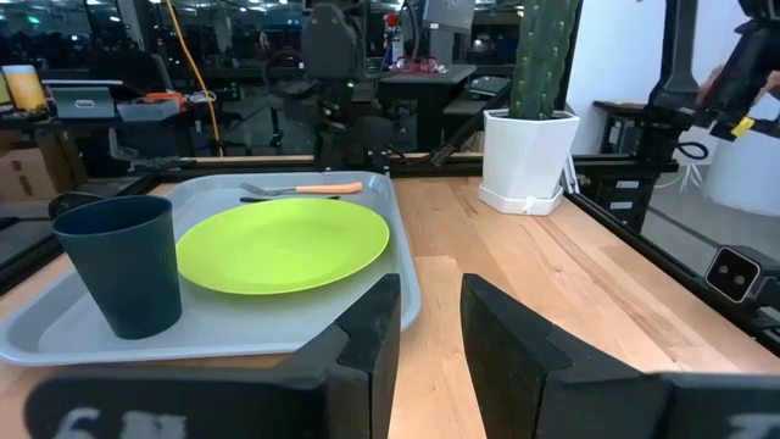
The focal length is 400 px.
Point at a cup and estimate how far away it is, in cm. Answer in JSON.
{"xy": [117, 266], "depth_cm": 29.7}
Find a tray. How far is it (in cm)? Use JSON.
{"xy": [55, 333], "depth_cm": 33.9}
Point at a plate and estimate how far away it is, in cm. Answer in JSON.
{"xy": [280, 245], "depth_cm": 48.5}
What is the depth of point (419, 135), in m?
1.146
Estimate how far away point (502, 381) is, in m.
0.073
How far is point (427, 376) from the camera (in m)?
0.298
